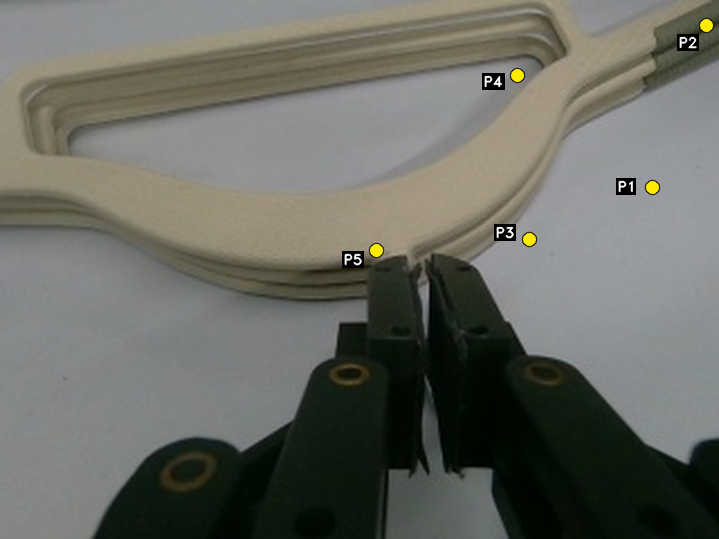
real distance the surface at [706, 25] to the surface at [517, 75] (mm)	66
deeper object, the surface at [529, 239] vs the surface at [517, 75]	surface at [517, 75]
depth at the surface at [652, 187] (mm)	143
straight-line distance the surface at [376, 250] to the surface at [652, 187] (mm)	99
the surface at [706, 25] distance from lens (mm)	157
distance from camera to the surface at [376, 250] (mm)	96
